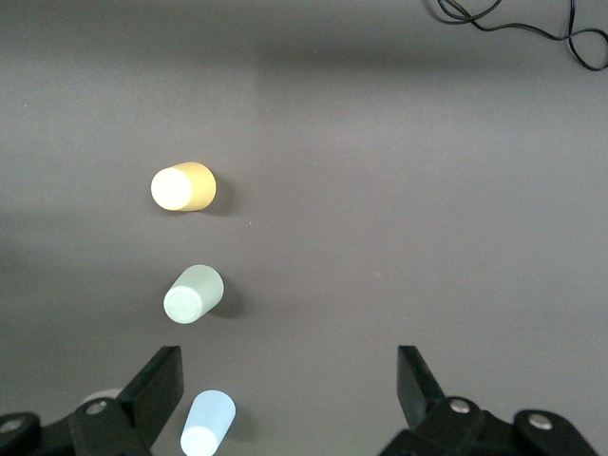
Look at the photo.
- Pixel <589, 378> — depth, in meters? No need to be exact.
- 0.62 meters
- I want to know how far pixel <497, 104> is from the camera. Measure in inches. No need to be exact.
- 22 inches
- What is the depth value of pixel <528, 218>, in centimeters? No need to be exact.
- 58 centimeters
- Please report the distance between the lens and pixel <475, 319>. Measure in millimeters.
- 606 millimeters
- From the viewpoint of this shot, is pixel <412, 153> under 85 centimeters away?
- yes
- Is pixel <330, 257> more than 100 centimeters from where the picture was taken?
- no
